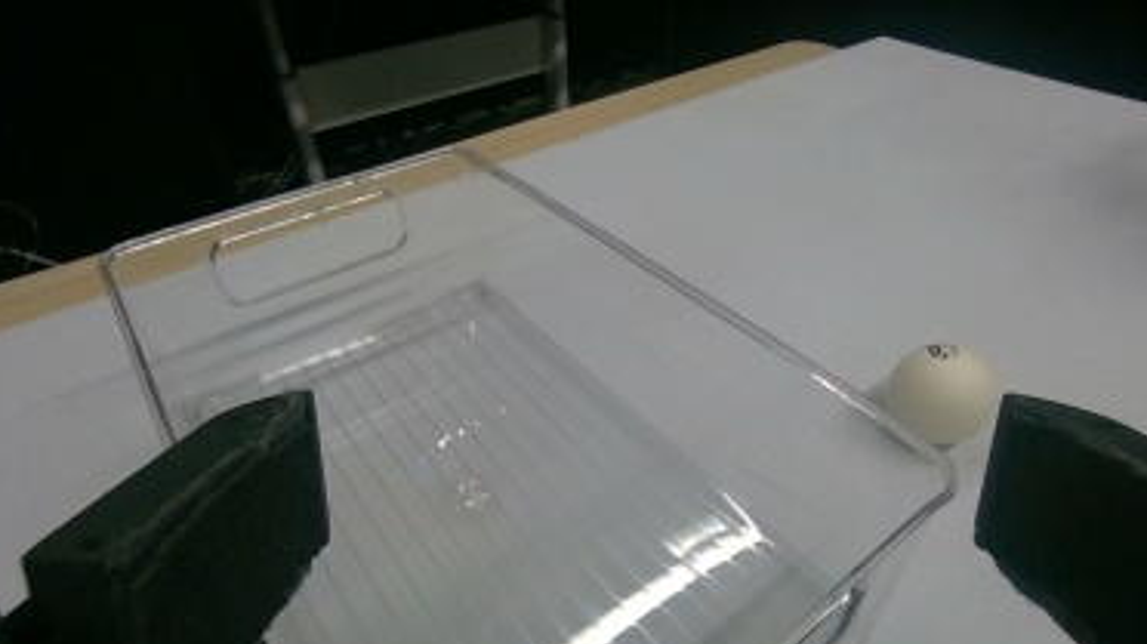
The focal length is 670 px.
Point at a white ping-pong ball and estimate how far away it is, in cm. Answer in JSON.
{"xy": [945, 386], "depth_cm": 25.7}
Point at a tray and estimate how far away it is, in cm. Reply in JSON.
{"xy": [630, 503], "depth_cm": 26.4}
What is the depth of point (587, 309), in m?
0.352
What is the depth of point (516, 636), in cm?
22.5
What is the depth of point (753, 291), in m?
0.369
